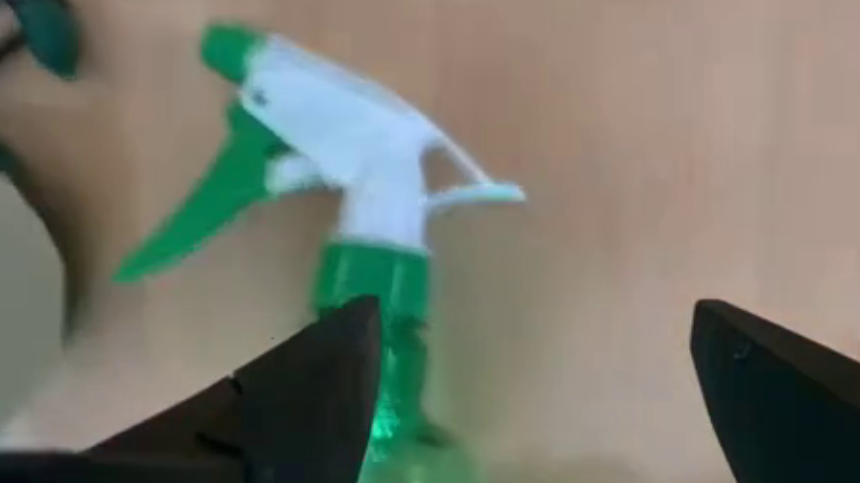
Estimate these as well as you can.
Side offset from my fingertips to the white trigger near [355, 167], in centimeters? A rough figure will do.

Close to 4 cm to the left.

